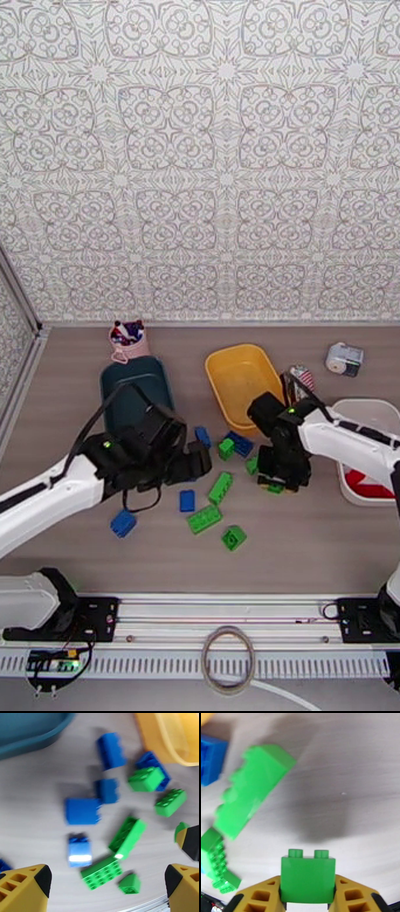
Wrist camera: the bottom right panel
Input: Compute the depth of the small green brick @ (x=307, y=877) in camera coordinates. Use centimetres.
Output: 7 centimetres
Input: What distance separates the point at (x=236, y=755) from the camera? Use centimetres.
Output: 9 centimetres
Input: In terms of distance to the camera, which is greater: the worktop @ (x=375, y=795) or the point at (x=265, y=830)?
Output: the point at (x=265, y=830)
